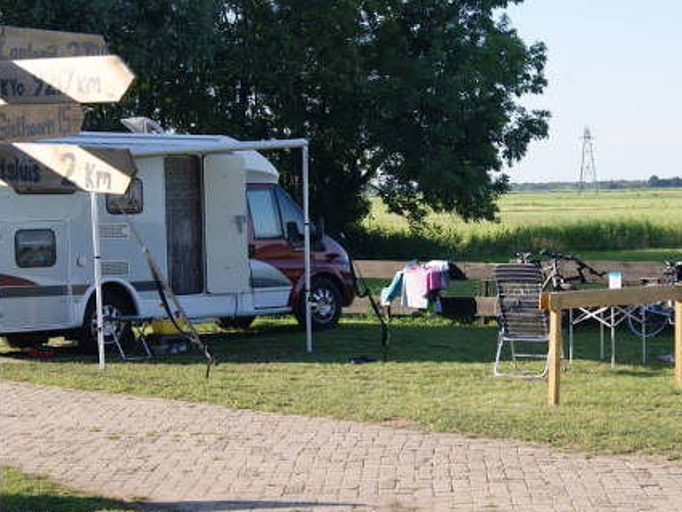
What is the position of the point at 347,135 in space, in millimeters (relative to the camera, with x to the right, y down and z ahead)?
(157, -2942, 30979)

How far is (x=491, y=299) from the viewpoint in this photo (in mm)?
17607

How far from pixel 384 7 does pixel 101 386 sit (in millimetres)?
20145

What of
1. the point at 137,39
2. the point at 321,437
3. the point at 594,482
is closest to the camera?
the point at 594,482

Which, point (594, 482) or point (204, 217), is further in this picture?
point (204, 217)

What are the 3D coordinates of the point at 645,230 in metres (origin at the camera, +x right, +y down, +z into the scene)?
(10.52, -0.89, 43.71)

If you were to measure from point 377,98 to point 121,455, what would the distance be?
22359mm

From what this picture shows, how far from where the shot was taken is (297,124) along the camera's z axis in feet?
97.7

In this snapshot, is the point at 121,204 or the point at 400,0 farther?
the point at 400,0

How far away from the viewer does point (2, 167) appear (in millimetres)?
4687

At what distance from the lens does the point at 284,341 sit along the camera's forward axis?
16.3 m

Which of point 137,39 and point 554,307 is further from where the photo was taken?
point 137,39

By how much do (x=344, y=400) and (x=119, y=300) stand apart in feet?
16.2

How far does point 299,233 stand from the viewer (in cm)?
1688

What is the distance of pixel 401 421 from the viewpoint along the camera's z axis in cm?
982

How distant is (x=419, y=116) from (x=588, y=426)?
22.5 meters

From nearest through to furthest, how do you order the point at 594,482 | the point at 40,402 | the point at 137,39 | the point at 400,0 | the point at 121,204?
1. the point at 594,482
2. the point at 40,402
3. the point at 121,204
4. the point at 137,39
5. the point at 400,0

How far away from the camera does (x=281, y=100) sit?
29666 millimetres

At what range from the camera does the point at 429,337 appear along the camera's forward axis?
16.2m

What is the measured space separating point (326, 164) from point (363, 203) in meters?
1.50

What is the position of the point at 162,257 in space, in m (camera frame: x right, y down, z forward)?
(-2.12, 0.02, 15.14)

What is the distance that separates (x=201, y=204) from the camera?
15.7m

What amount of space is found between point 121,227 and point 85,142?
1.08 metres
